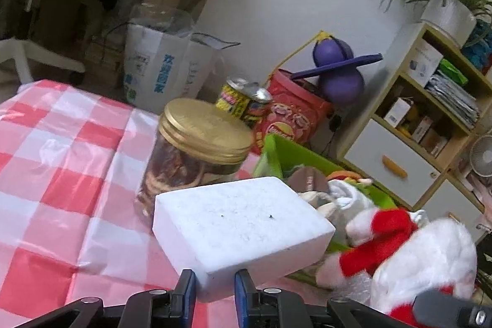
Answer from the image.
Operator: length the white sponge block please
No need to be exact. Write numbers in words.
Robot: eighty-eight millimetres
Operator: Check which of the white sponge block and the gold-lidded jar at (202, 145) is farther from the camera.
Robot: the gold-lidded jar
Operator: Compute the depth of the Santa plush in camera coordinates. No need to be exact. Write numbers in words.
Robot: one hundred forty-four millimetres
